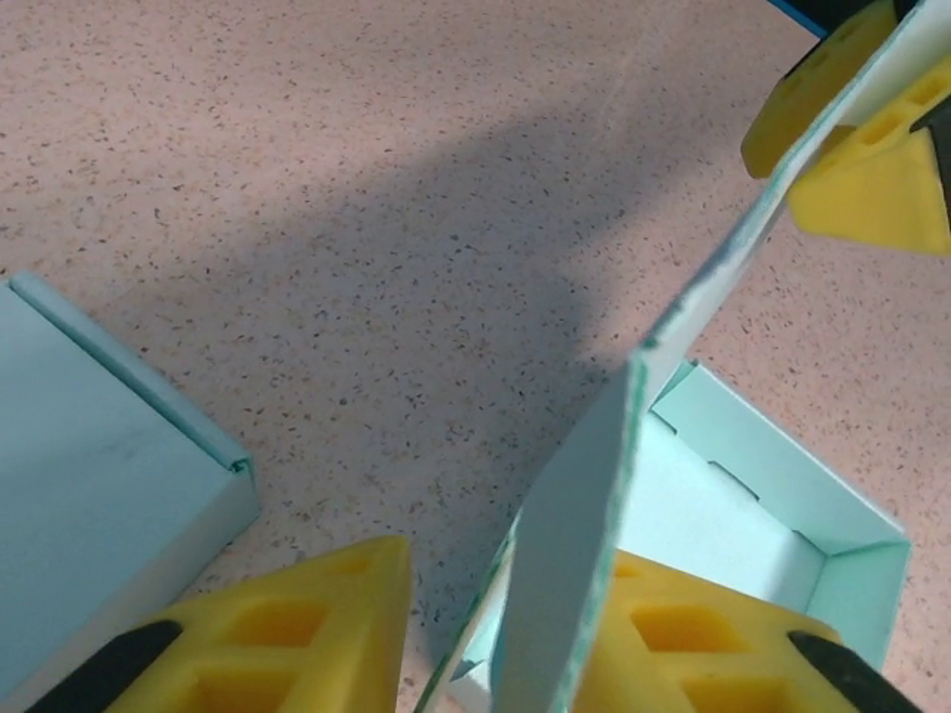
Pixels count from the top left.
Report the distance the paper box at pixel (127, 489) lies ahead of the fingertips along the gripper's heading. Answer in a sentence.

Moving straight along its axis, the tool tip reaches the level of the paper box at pixel (127, 489) after 56 millimeters.

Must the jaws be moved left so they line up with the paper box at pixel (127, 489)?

yes

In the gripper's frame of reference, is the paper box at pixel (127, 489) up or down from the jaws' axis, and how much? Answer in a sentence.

The up/down move of the end effector in its own frame that lines it up with the paper box at pixel (127, 489) is 33 millimeters down.

